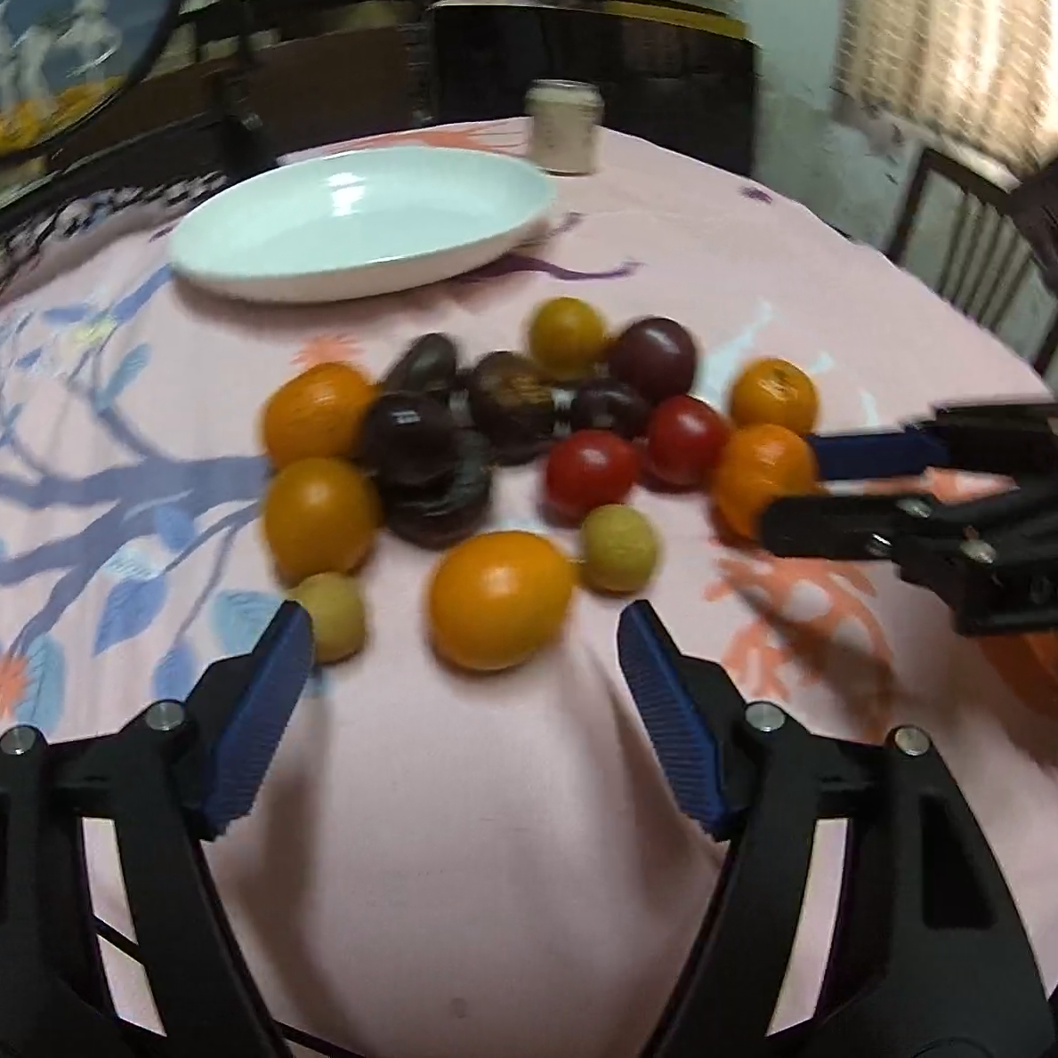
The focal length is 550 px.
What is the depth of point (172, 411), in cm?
22.2
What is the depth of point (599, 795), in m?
0.118
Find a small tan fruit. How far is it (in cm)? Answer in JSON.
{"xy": [332, 615], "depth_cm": 14.0}
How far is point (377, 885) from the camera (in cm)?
10.2
